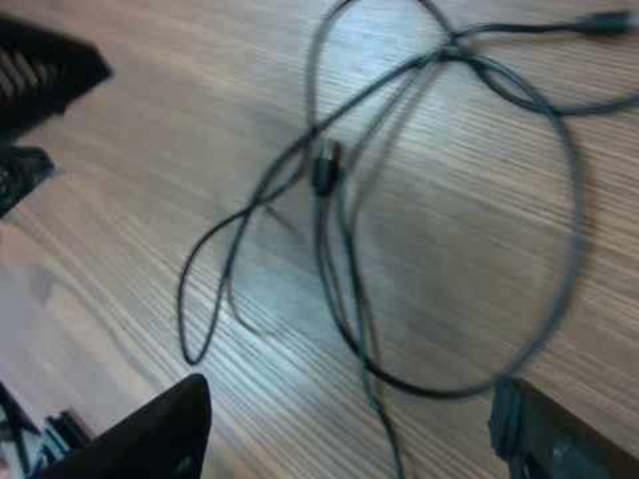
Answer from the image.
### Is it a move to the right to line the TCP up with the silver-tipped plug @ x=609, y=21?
yes

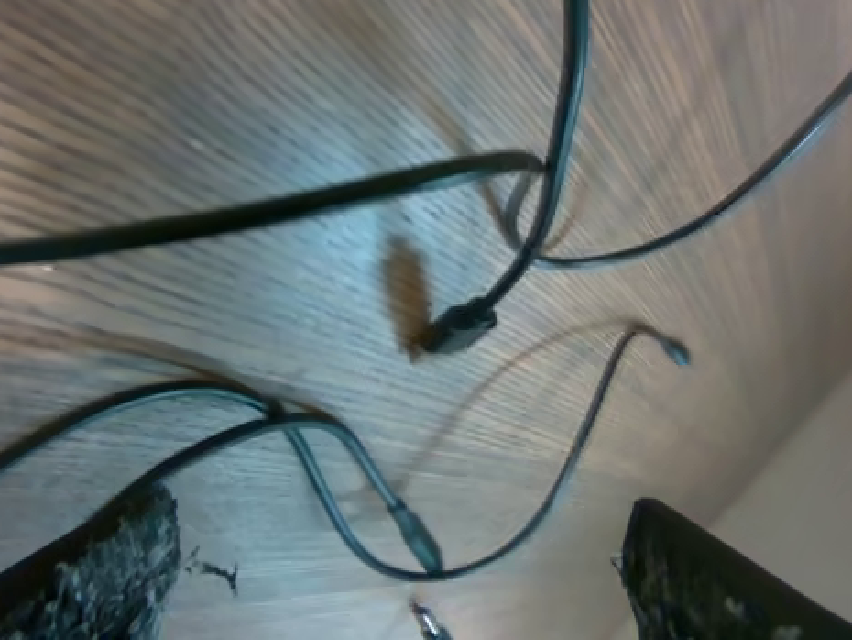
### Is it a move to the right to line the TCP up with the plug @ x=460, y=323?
yes

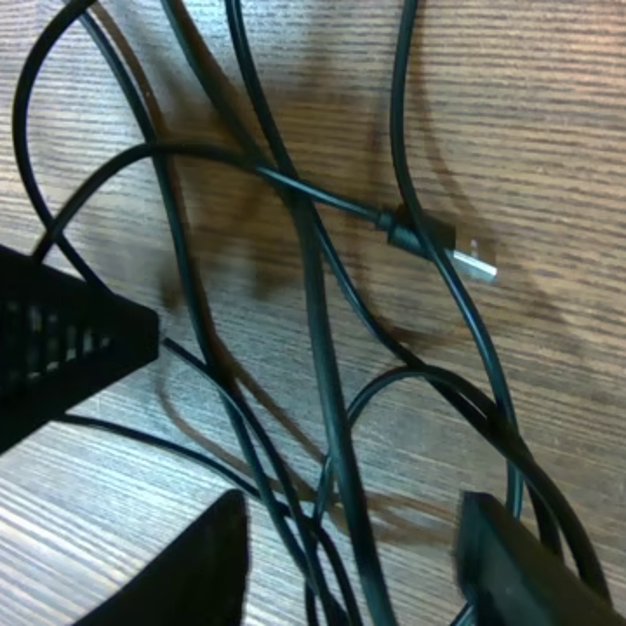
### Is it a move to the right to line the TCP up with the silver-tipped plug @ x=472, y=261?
yes

